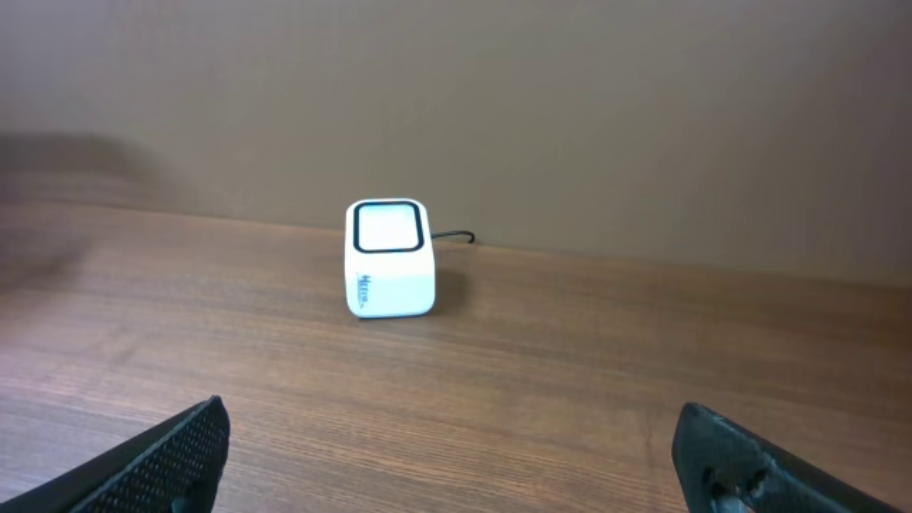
On which side, left or right, of the fingers is the scanner?
=> left
From the fingertips, how far forward (along the gripper axis) is the scanner, in millimeters?
=> 350
